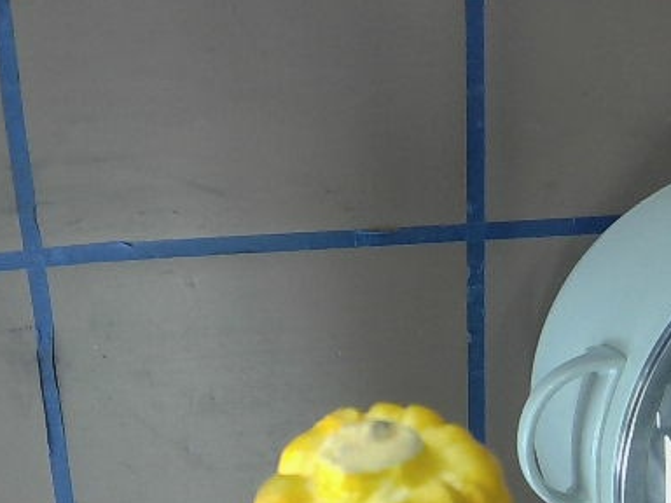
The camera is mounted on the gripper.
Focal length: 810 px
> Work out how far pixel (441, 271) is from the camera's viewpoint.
44.8 centimeters
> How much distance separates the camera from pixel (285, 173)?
43.6 centimeters
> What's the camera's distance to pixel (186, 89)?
42.7 centimeters
